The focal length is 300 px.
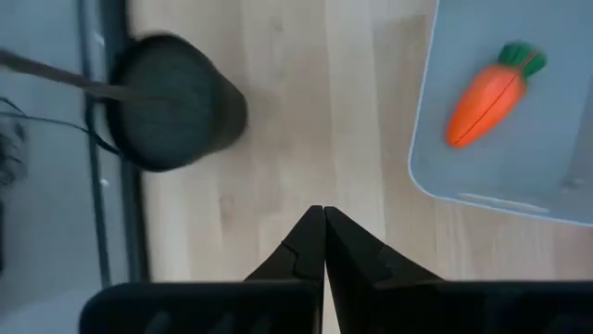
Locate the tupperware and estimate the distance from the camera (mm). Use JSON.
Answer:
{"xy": [519, 159], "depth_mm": 259}

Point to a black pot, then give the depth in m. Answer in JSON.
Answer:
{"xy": [171, 102], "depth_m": 0.266}

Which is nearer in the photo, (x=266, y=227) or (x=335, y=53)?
(x=335, y=53)

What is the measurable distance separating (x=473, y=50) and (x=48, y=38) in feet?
1.796

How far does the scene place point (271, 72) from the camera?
1.080ft

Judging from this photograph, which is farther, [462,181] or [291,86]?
[291,86]

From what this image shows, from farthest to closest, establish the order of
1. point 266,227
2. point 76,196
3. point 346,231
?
1. point 76,196
2. point 266,227
3. point 346,231

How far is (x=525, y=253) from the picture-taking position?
26.3 centimetres

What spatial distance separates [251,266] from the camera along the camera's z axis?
0.347 meters

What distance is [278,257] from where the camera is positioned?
6.8cm

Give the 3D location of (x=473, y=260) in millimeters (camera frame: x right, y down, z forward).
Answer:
(162, 84, 276)

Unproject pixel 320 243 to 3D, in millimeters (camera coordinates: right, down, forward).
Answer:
(5, 19, 76)

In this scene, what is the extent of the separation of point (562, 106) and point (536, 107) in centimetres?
1.8

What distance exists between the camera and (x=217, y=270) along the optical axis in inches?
14.26

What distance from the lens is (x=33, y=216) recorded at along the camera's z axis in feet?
1.522

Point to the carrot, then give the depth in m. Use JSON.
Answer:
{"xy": [490, 85], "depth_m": 0.235}

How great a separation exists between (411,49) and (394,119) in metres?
0.067

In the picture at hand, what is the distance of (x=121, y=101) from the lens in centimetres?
28.1

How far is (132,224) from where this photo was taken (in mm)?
382

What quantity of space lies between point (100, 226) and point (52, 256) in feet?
0.400
